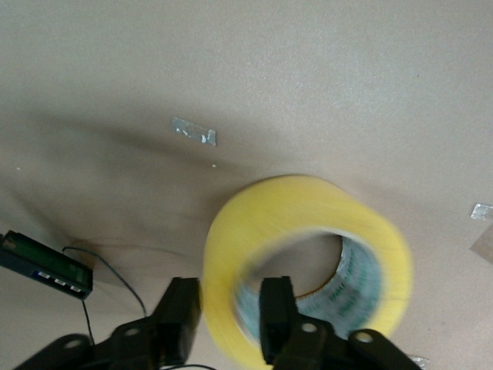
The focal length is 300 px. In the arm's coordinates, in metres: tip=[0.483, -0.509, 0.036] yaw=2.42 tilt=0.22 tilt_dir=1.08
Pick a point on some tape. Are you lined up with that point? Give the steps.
Tape: pixel (280, 210)
Where the gripper would land: (230, 301)
Error right in the picture ≈ 0.028 m
Error up in the picture ≈ 0.050 m
Picture right, in the arm's axes = (cos(yaw), sin(yaw)) = (cos(2.42), sin(2.42)) = (-0.751, 0.661)
Picture up, in the arm's axes = (-sin(yaw), cos(yaw)) = (-0.661, -0.751)
Move = error right * picture right + error up * picture up = 0.028 * (-0.751, 0.661) + 0.050 * (-0.661, -0.751) = (-0.054, -0.019) m
Target = tip + move = (0.483, -0.509) + (-0.054, -0.019) = (0.429, -0.528) m
Length of the move = sqrt((-0.054)^2 + (-0.019)^2) = 0.057 m
Lined up (within 0.02 m)? 0.057 >= 0.02, so no
